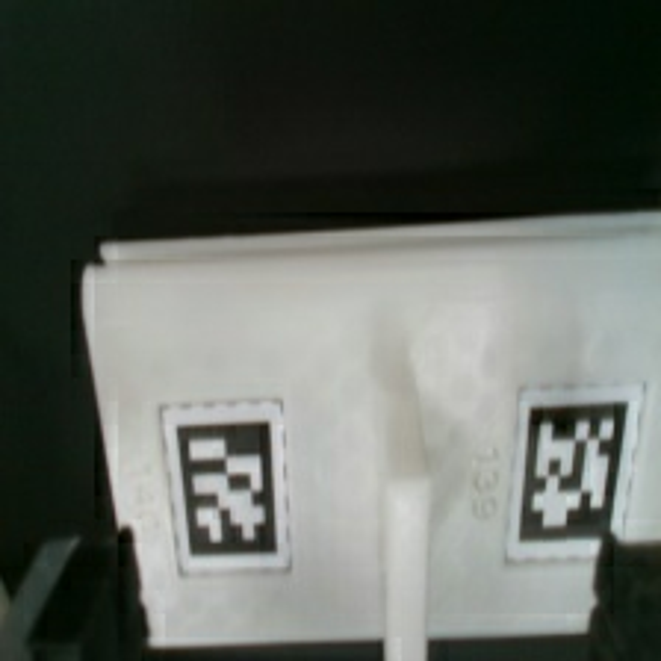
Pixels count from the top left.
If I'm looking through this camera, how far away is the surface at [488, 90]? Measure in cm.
9.3
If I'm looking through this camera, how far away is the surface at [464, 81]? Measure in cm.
9.3
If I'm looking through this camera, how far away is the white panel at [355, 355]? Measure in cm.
9.4
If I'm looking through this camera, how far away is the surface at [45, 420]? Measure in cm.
11.3
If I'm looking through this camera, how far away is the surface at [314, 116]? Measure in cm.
9.5
